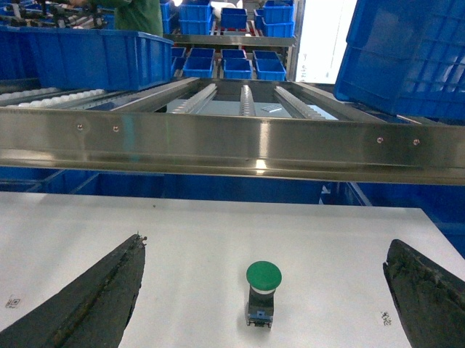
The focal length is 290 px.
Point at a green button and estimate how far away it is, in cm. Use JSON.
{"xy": [264, 275], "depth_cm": 31.0}
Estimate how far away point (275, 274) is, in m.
0.312
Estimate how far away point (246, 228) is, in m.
0.486
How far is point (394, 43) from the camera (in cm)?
47.7
